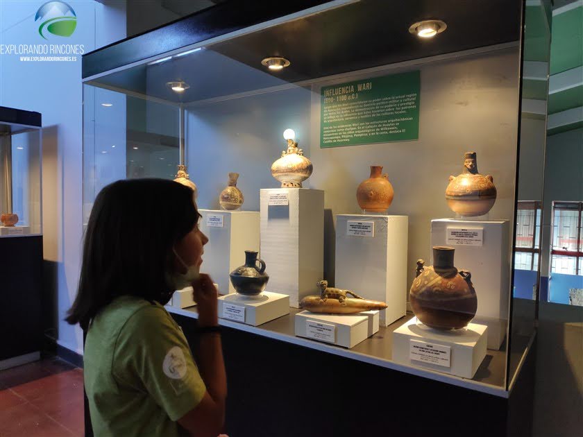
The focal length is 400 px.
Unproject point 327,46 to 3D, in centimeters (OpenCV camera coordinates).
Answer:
(15, -72, 169)

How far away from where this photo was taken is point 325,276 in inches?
81.1

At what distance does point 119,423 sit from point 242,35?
138 centimetres

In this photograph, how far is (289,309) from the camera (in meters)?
1.85

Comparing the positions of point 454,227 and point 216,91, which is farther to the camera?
point 216,91

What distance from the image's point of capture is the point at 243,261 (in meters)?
2.05

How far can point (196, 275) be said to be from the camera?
3.38 ft

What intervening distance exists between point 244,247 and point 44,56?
9.34ft

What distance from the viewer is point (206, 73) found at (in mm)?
1997

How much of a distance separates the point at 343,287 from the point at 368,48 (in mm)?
1037

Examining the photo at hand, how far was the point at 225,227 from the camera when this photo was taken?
80.3 inches

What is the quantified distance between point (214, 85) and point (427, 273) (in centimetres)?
150

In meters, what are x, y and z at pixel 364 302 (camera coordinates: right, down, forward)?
(0.28, 0.32, 1.56)

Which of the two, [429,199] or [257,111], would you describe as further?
[257,111]

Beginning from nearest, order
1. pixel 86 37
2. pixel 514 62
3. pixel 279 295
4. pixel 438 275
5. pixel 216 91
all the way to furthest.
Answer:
pixel 438 275 → pixel 514 62 → pixel 279 295 → pixel 216 91 → pixel 86 37

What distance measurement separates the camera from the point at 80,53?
10.6 ft

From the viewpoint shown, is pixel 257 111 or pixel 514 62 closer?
pixel 514 62

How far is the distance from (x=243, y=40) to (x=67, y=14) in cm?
250

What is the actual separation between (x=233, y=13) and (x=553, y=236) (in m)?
1.80

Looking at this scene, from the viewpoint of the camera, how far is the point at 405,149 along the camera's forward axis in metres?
1.86

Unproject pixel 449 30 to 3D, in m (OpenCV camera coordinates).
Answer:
(0.59, -0.70, 1.51)

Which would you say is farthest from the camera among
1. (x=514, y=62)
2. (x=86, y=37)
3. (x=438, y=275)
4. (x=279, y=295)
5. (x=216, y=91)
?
(x=86, y=37)

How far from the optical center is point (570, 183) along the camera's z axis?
2041 mm
